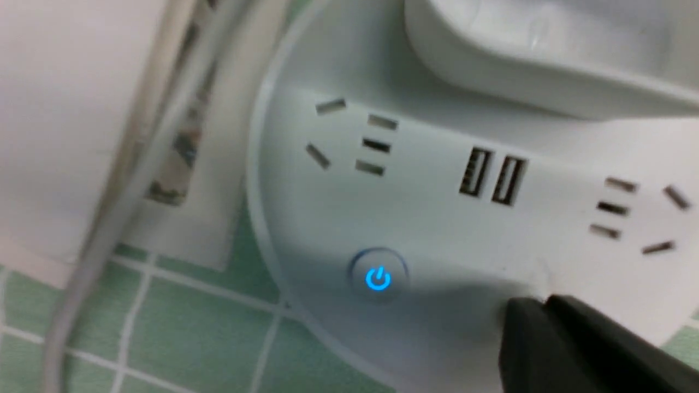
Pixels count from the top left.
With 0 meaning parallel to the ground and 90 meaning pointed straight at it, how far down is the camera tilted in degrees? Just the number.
78

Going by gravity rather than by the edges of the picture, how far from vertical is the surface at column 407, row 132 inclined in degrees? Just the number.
86

